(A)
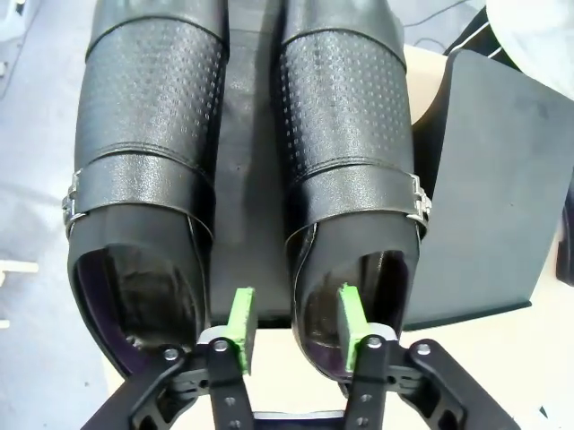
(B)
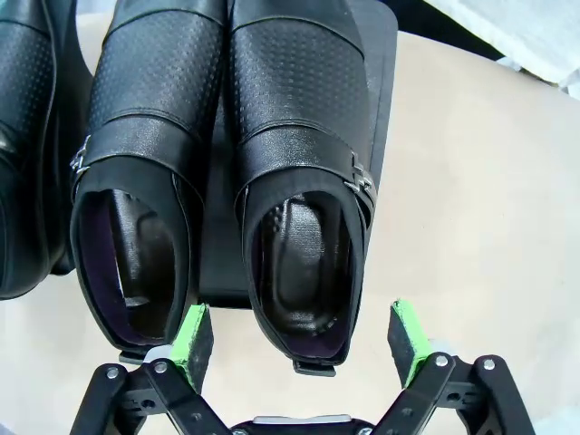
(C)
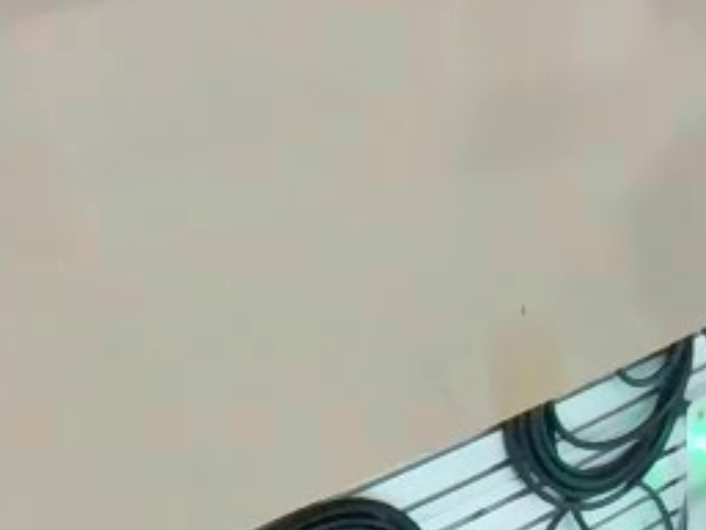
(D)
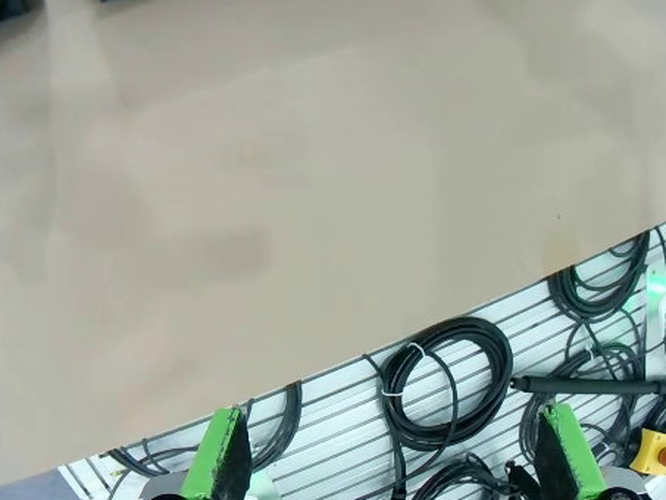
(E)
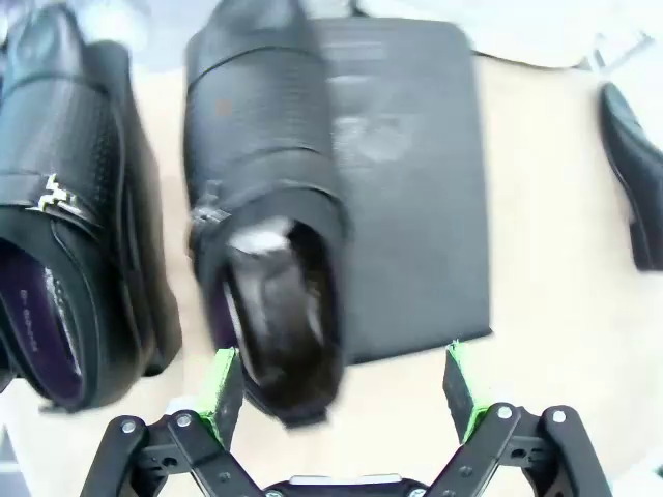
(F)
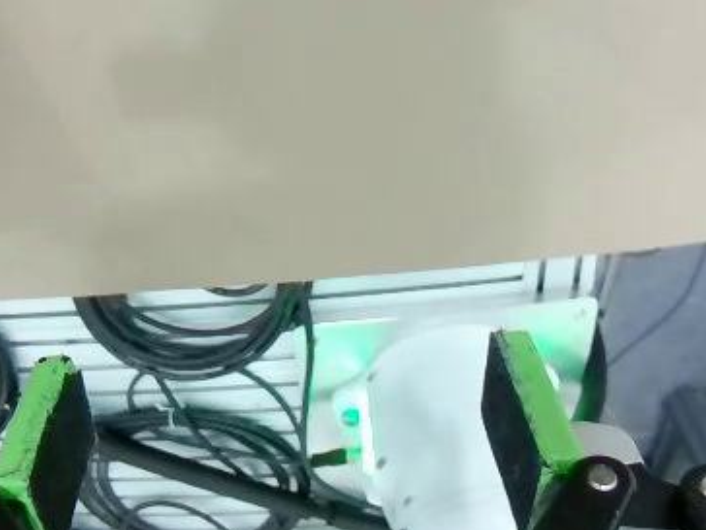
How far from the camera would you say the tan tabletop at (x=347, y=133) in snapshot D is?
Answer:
37.8 centimetres
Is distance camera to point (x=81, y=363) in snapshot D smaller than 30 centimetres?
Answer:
no
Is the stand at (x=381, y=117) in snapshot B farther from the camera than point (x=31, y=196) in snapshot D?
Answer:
no
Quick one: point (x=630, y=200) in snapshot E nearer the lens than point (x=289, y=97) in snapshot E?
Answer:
no
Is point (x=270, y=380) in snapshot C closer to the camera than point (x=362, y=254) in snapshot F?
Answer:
no
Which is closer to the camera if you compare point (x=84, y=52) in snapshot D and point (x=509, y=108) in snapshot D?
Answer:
point (x=84, y=52) in snapshot D
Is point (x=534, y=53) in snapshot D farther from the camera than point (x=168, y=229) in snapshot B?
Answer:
yes
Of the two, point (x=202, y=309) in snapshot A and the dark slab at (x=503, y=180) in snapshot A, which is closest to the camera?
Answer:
point (x=202, y=309) in snapshot A
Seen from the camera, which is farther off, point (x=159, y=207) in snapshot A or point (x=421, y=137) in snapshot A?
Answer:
point (x=421, y=137) in snapshot A
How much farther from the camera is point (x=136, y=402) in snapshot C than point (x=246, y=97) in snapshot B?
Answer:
24.8 centimetres
